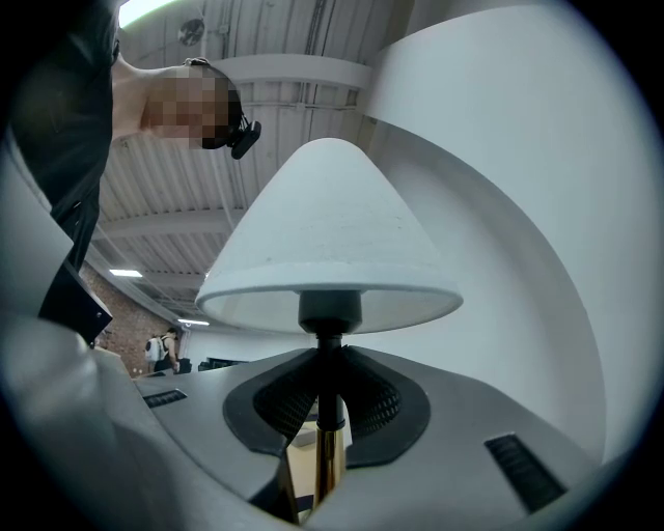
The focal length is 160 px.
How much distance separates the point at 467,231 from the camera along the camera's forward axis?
0.539m

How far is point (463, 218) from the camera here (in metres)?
0.555

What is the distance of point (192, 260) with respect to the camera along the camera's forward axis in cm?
281.1

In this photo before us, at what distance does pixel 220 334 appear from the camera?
550.2 cm

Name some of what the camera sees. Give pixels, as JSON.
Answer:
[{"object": "lamp", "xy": [331, 239]}]

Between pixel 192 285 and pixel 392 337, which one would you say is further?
pixel 192 285

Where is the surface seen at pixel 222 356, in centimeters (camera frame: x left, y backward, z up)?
(434.4, -504.7, -356.9)

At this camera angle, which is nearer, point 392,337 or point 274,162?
point 392,337

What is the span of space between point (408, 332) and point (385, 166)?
4.380 ft

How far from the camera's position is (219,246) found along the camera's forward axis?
258.7 cm

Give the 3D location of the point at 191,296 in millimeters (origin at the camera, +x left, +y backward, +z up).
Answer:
(4498, -4032, -936)

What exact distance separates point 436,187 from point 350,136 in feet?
4.253

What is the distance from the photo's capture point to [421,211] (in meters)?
0.825

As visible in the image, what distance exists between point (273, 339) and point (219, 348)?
2.326 m

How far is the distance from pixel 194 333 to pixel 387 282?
8.380 m

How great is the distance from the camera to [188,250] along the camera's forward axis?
100.01 inches

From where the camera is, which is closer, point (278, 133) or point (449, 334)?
point (449, 334)

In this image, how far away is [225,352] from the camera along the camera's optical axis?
517.1cm
